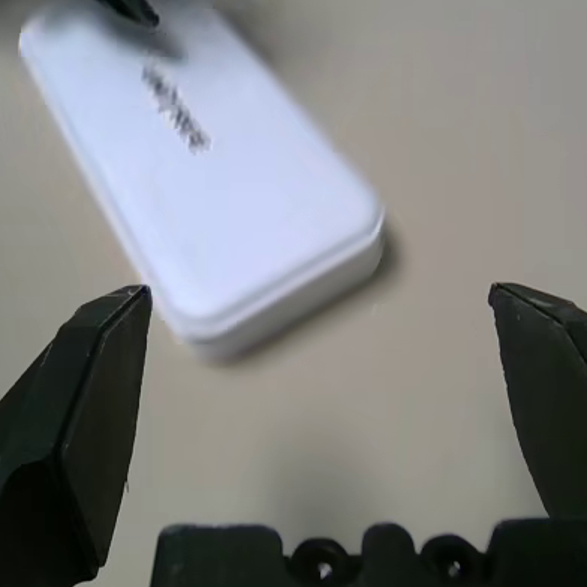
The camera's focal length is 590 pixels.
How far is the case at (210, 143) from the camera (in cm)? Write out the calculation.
Real size ≈ 8.9 cm
Edge pixels: (99, 205), (292, 99)
Size in pixels = √((292 - 99)² + (205 - 99)²) = 220 px
Depth = focal length × real size / size in pixels = 590 × 8.9 / 220 = 23.9 cm
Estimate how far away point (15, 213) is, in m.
0.254
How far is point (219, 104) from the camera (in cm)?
24.3
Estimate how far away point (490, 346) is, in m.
0.200
